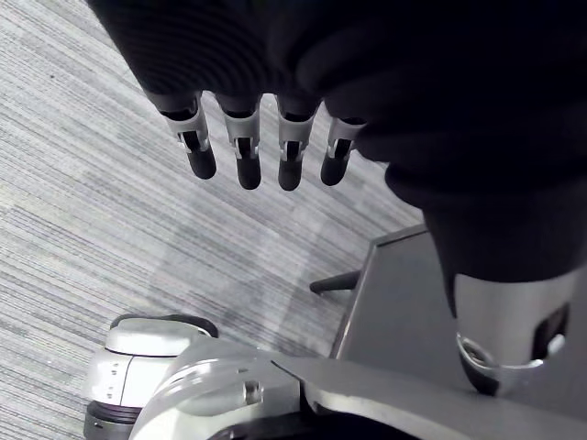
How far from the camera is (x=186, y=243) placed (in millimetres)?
583

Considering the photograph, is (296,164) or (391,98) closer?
(391,98)

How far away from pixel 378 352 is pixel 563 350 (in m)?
0.20

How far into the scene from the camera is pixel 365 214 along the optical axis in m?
0.76

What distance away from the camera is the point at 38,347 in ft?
1.54

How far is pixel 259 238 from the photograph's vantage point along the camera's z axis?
643 millimetres

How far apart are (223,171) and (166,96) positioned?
57.0 cm

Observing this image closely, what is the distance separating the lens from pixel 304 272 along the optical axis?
67.2cm

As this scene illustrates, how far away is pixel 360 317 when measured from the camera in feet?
1.39

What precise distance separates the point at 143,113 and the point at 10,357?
1.653 ft

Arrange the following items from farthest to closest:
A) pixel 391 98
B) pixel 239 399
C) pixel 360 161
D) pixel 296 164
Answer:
pixel 360 161, pixel 296 164, pixel 239 399, pixel 391 98

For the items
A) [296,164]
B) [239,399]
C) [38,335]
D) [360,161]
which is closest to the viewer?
[239,399]

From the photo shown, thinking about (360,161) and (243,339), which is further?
(360,161)

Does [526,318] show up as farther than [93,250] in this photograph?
No

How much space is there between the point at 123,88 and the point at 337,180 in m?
0.62

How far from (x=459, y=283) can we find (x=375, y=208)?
0.73 meters

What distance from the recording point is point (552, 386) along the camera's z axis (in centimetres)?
18.7

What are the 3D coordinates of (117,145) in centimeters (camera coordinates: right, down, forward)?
(-37.2, -16.8, 56.3)

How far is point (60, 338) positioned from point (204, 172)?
0.54 m

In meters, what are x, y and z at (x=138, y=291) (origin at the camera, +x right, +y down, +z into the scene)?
(-0.316, 0.125, 0.537)

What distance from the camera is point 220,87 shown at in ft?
0.26

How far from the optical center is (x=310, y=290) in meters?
0.67

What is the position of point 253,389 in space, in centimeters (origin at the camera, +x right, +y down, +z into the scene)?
(-1.3, 4.5, 7.6)
